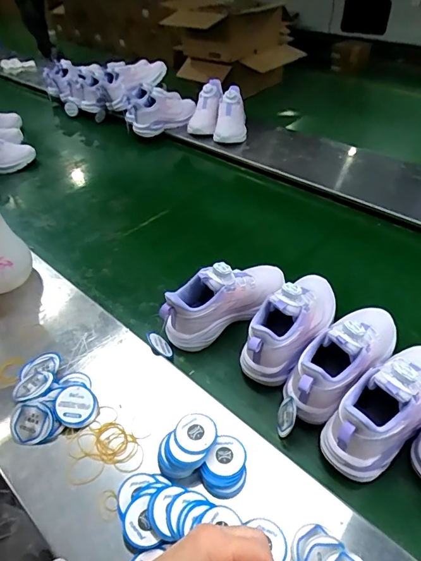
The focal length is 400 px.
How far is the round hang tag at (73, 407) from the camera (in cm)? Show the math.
Opposite edges: (54, 407), (98, 407)
True size parallel to the image plane ≈ 5.7 cm
Size in the image = 98 - 54 = 44 px
Depth = focal length × true size / size in the image = 400 × 5.7 / 44 = 51.8 cm
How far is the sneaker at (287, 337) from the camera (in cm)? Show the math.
Opposite edges: (324, 278), (246, 376)
True size parallel to the image plane ≈ 19.2 cm
Size in the image = √((324 - 246)² + (376 - 278)²) = 125 px
Depth = focal length × true size / size in the image = 400 × 19.2 / 125 = 61.4 cm
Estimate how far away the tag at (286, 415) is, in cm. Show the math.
Opposite edges: (288, 397), (285, 438)
True size parallel to the image plane ≈ 5.4 cm
Size in the image = √((288 - 285)² + (438 - 397)²) = 41 px
Depth = focal length × true size / size in the image = 400 × 5.4 / 41 = 52.7 cm
